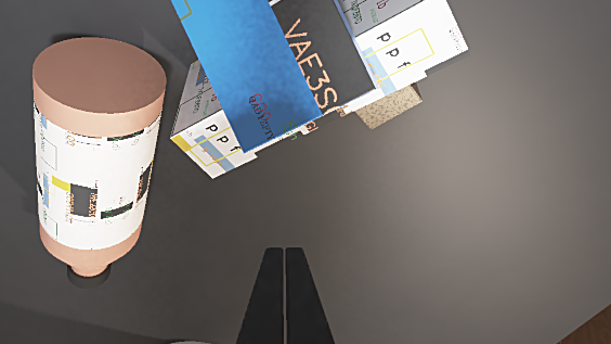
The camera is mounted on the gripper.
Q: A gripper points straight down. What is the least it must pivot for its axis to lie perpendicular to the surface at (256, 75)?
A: 37°
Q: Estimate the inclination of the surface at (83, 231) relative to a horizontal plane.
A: 6°
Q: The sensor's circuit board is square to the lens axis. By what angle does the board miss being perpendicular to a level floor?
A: 45°
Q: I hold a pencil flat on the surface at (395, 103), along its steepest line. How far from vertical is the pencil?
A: 90°
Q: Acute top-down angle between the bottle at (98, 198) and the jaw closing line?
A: 73°
